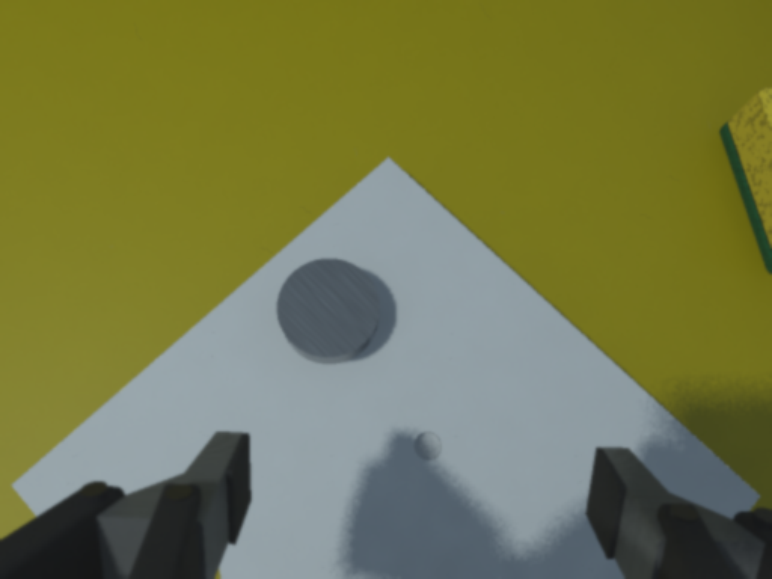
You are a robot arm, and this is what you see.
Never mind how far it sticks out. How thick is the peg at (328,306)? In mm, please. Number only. 37
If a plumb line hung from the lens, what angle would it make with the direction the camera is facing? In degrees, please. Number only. 18
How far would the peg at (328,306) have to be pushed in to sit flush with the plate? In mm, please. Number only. 13
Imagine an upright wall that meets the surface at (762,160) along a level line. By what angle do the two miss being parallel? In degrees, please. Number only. 0
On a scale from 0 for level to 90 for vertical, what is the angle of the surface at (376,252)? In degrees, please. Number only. 0
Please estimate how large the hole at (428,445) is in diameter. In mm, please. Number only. 10
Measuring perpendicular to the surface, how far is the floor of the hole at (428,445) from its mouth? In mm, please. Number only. 4
